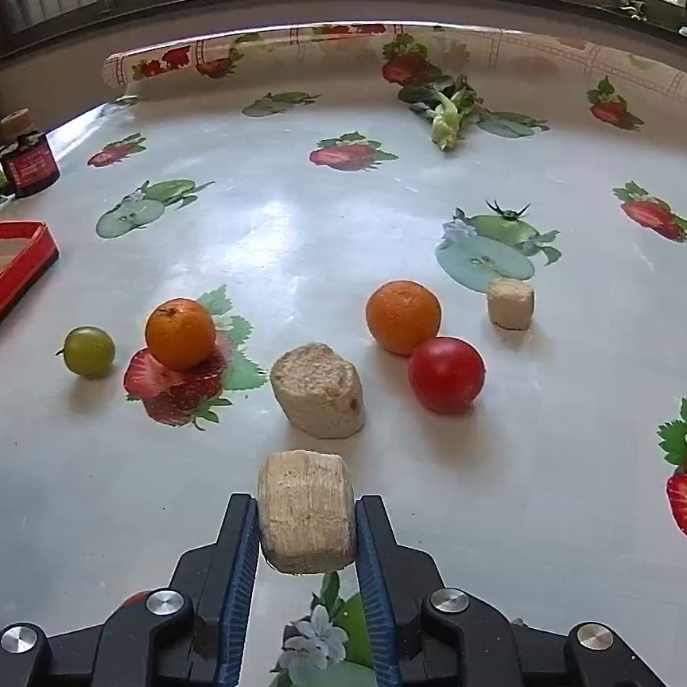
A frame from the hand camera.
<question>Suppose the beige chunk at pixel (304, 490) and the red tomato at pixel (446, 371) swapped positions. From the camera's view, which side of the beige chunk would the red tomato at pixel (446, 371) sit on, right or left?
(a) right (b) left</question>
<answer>b</answer>
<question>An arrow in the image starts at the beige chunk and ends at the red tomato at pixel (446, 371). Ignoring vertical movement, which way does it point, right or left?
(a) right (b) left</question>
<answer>a</answer>
